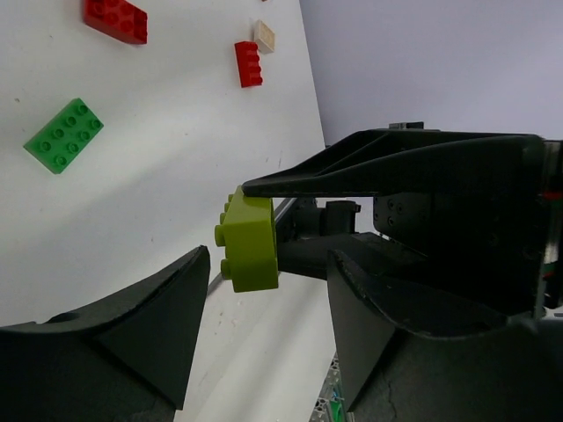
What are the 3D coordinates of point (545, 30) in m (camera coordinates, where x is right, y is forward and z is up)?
(0.456, 0.586, 0.314)

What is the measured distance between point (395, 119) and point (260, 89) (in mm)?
357

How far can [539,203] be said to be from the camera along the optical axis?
0.113 metres

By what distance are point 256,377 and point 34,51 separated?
1.843 ft

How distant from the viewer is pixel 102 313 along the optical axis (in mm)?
77

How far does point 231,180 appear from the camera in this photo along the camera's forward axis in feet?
1.681

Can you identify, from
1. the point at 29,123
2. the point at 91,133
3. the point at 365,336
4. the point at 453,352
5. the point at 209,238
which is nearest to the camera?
the point at 453,352

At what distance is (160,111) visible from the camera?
39.1cm

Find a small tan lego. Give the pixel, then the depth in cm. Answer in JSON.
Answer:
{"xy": [264, 36], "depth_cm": 54.5}

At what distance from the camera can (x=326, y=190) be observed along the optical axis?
153 mm

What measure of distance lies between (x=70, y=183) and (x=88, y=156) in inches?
1.22

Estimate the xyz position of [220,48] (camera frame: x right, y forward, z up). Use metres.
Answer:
(-0.084, 0.479, 0.230)

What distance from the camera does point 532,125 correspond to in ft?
2.189

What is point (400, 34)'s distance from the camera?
681 mm

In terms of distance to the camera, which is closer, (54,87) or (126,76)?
(54,87)

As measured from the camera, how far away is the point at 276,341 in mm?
670

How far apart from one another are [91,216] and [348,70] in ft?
2.088

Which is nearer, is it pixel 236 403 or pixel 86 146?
pixel 86 146
